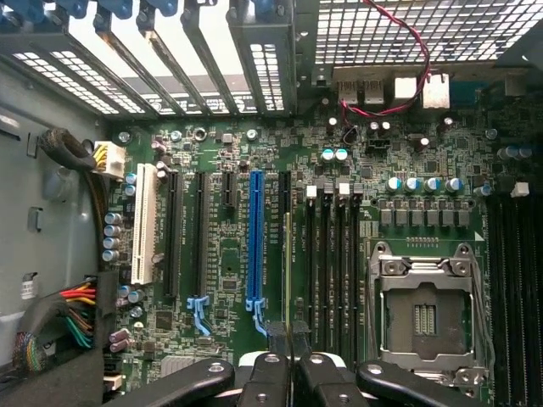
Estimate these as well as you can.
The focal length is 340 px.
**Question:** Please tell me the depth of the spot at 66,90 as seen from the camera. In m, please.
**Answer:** Around 0.208 m

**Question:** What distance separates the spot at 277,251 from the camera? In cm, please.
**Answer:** Around 24.1 cm

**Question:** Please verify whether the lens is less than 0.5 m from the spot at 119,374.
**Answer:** Yes

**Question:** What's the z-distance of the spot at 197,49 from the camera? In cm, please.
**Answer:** Around 16.4 cm

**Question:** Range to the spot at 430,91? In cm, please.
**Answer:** Around 21.4 cm

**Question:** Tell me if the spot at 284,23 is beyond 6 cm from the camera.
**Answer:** Yes

